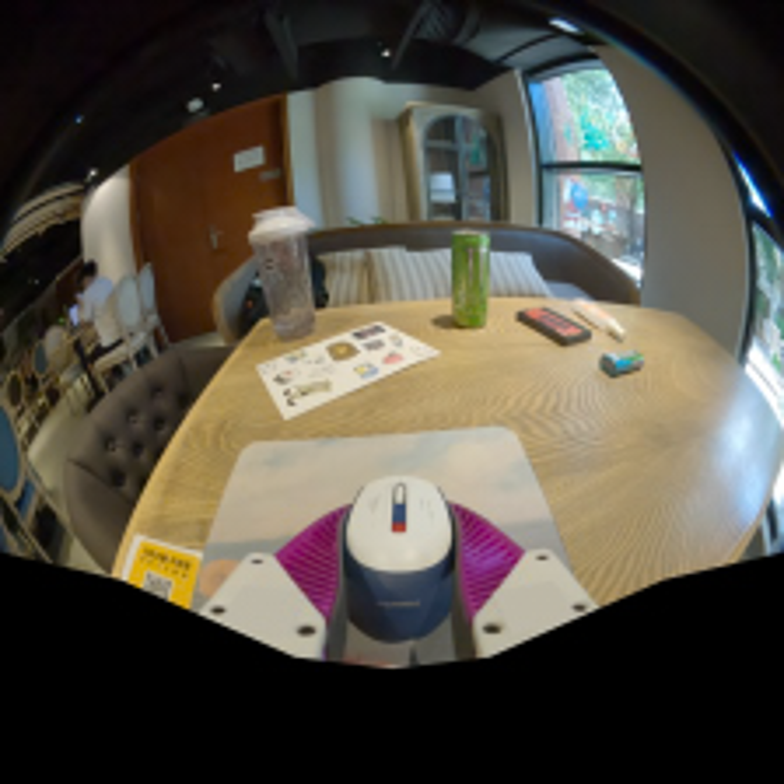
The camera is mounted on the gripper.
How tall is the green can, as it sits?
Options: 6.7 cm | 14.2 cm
14.2 cm
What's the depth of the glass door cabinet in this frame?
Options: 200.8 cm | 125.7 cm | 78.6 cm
200.8 cm
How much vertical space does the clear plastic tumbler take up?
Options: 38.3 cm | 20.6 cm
20.6 cm
